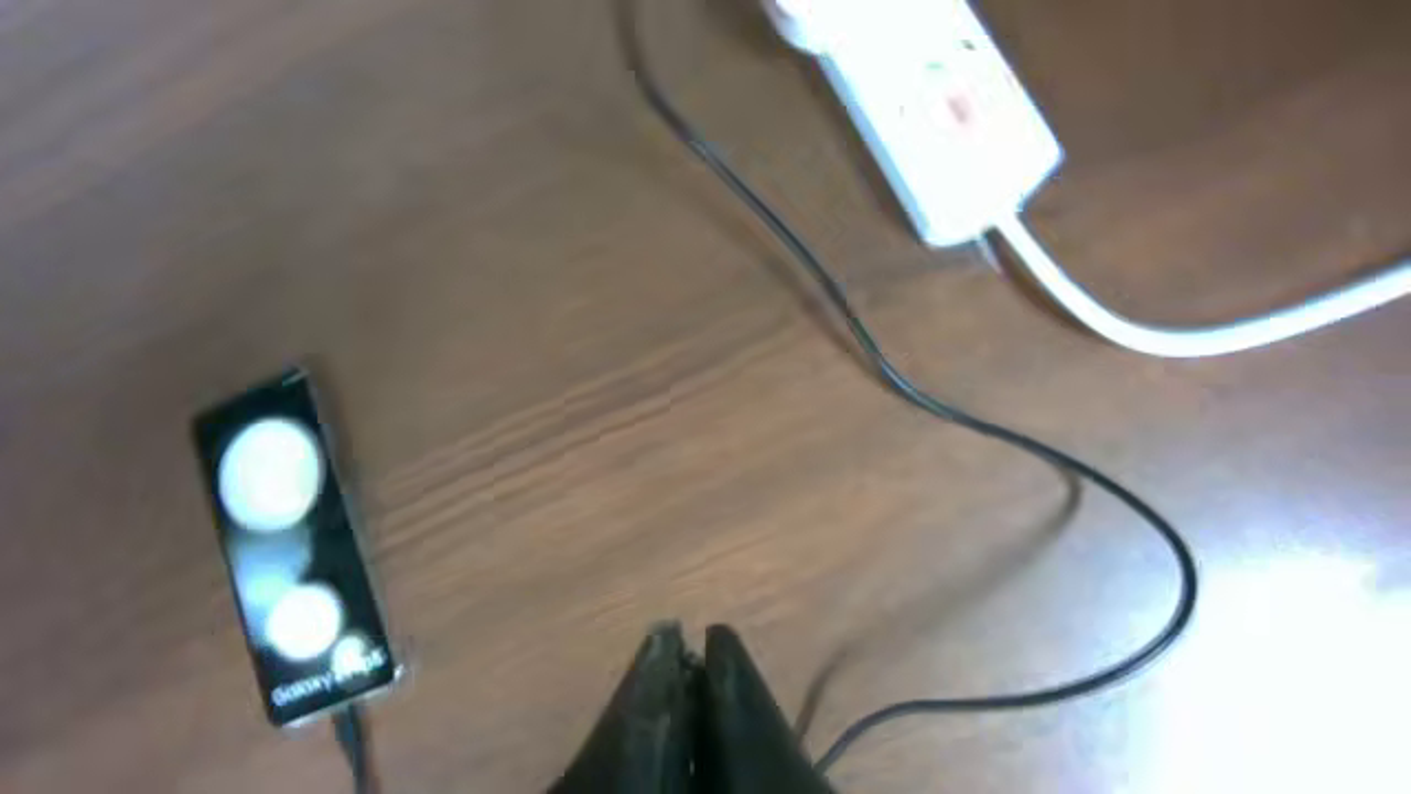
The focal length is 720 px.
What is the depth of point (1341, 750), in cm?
27.8
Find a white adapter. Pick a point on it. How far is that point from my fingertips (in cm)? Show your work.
Where the fingertips would meet: at (697, 657), depth ≈ 9.5 cm
White adapter: at (942, 111), depth ≈ 31.1 cm
Forward = object depth − fingertip depth = 31.1 − 9.5 = 21.6 cm
Right of the fingertips ≈ 10.7 cm
Down from the fingertips ≈ -15.9 cm
Straight-line distance = √(forward² + right² + down²) = √(21.6² + 10.7² + (-15.9)²) = 28.9 cm
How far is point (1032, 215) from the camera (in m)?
0.326
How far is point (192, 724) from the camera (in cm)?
35.0
